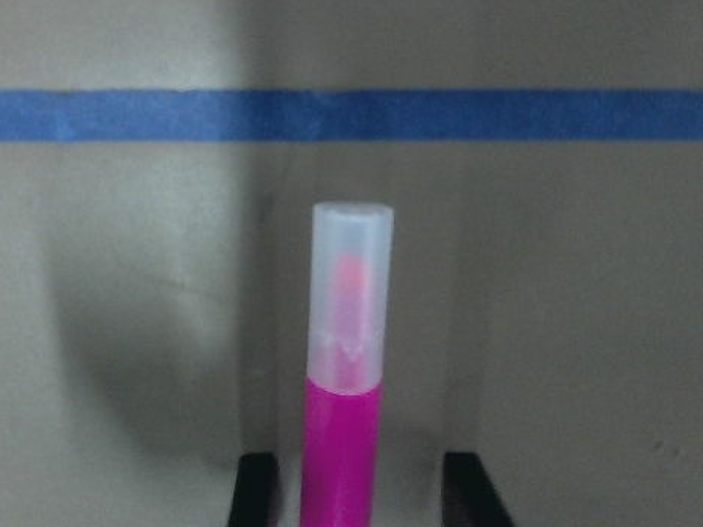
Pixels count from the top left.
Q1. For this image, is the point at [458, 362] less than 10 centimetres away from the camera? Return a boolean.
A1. False

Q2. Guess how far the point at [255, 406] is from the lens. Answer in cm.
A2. I'd say 15.4 centimetres.

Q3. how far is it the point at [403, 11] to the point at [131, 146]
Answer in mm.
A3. 59 millimetres

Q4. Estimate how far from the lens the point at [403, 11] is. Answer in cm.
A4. Close to 13.5 centimetres.

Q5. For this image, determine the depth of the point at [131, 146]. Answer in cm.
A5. Depth: 13.7 centimetres.

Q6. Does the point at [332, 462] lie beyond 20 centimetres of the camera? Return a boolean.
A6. False

